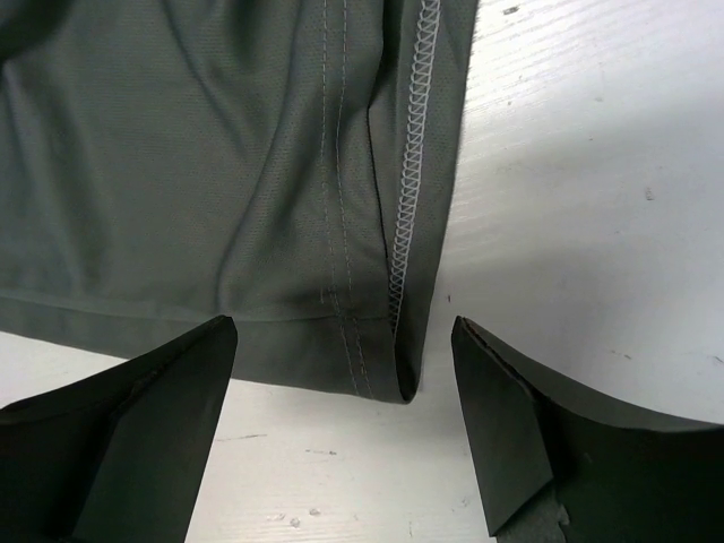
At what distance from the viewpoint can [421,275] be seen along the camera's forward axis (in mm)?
170

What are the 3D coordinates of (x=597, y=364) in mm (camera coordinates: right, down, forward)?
(89, 33, 167)

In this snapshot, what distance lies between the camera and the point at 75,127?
18.7cm

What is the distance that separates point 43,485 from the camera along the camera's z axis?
60mm

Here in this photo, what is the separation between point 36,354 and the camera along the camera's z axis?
0.784ft

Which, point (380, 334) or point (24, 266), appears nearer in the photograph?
point (380, 334)

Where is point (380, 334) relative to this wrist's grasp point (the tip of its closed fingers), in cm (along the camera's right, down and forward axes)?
(1.4, 0.6, 2.9)

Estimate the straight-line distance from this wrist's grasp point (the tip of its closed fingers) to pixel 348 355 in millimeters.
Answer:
39

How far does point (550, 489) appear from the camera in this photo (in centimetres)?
7.4

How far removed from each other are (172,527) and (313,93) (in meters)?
0.138

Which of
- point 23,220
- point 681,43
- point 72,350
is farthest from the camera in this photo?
point 72,350

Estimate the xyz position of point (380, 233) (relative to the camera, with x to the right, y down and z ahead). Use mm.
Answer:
(7, -17, 169)

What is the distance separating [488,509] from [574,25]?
0.462ft

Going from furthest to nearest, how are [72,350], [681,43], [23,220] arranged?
1. [72,350]
2. [23,220]
3. [681,43]

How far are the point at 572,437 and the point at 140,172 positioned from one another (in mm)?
187

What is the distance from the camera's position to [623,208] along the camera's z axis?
0.147 m

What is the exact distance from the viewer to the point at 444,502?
0.207 meters

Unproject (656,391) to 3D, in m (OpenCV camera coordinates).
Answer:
(0.111, 0.043, 0.165)

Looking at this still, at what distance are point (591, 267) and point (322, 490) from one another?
0.536ft

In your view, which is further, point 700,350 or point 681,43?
point 700,350

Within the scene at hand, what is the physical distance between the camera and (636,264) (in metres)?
0.152

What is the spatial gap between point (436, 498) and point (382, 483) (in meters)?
0.026

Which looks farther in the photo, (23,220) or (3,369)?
(3,369)

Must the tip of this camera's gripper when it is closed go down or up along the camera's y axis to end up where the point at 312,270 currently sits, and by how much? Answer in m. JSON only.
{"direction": "up", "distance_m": 0.020}

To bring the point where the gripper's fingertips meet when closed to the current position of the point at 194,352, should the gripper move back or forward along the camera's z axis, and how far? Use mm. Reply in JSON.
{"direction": "back", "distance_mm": 39}

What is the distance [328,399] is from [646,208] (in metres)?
0.146

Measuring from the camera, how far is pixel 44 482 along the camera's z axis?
0.197 feet
